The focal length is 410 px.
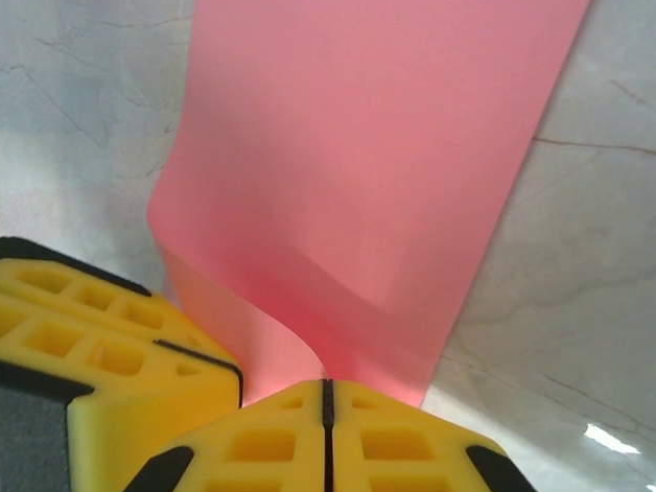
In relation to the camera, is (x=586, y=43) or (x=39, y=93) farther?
(x=39, y=93)

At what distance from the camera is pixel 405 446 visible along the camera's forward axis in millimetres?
71

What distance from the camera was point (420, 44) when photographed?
0.285 ft

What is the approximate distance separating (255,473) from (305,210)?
0.222 ft

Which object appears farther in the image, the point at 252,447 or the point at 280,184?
the point at 280,184

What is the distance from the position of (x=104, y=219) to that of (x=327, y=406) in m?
0.128

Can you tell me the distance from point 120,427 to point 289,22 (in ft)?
0.318

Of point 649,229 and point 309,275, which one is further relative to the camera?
point 309,275

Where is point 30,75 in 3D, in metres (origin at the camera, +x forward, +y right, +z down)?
(0.166, -0.123, -0.070)

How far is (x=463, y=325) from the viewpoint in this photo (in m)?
0.095

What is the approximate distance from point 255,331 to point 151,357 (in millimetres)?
34

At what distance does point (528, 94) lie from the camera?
79mm

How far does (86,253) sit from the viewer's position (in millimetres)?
172

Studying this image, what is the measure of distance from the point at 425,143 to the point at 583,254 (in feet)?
0.127

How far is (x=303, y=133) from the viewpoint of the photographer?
10.6 centimetres

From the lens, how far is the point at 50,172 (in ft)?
0.571

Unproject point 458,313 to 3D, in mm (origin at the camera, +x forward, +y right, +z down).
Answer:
(95, 30, 16)

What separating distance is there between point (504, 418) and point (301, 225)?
0.068 meters

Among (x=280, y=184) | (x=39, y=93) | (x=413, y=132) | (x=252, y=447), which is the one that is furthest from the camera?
(x=39, y=93)

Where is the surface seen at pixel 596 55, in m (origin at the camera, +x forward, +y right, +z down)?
(0.072, 0.047, -0.034)

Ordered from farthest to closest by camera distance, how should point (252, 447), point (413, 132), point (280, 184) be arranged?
point (280, 184) → point (413, 132) → point (252, 447)

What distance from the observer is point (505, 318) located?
9.0 centimetres

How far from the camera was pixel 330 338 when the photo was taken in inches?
4.51
